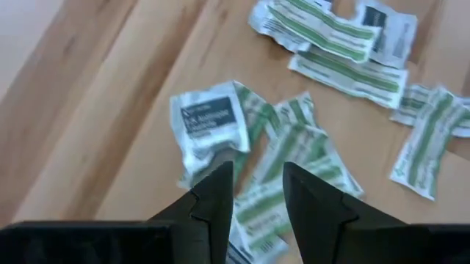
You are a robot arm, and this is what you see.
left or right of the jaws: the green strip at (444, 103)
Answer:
Right!
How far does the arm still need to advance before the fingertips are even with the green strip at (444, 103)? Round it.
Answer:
9 centimetres.
